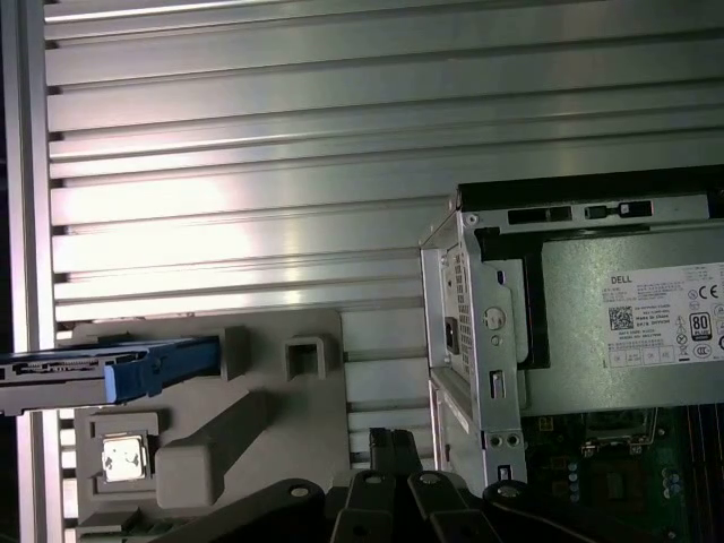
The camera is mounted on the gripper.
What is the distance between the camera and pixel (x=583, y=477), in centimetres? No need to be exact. 33 centimetres
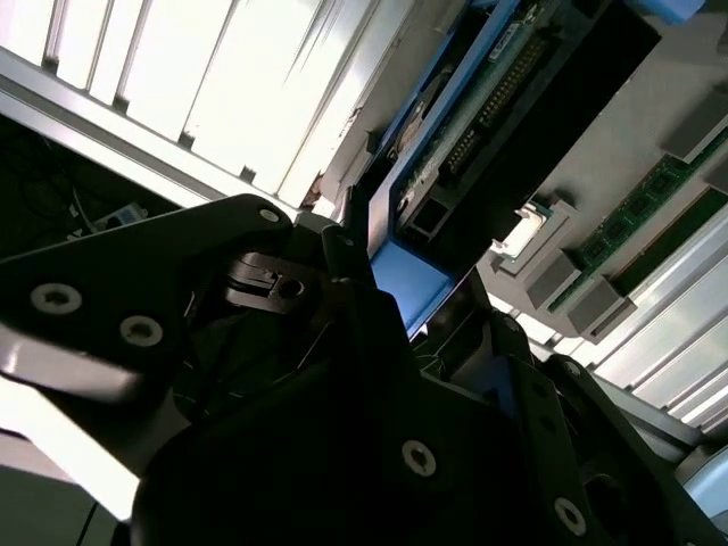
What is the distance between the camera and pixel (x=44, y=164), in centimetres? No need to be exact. 113 centimetres
